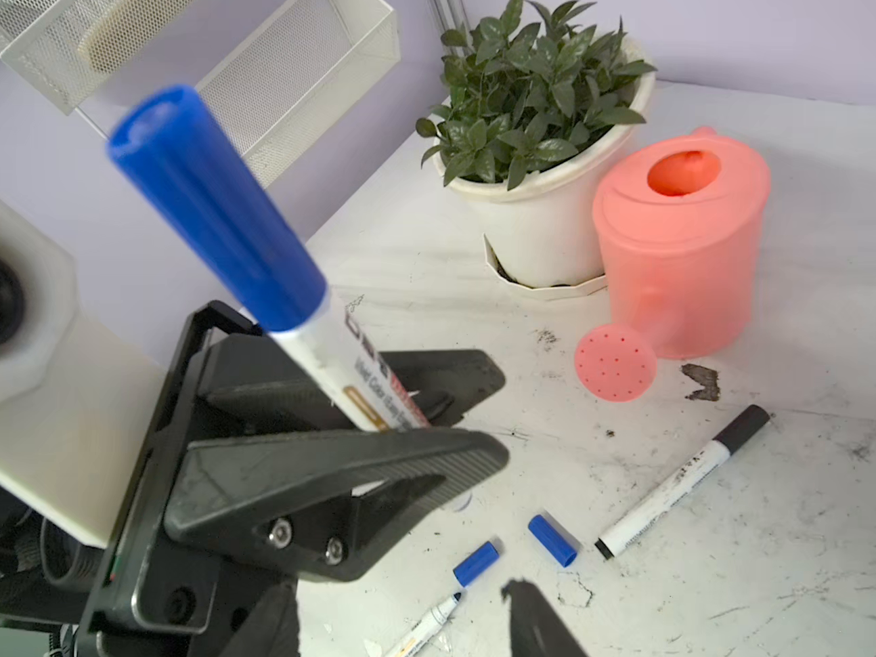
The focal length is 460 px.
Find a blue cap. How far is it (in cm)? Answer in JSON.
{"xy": [170, 149], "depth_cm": 5.2}
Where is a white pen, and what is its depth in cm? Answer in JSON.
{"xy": [400, 654], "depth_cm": 33.3}
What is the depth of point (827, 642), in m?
0.241
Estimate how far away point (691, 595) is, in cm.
27.7
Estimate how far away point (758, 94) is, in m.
0.438
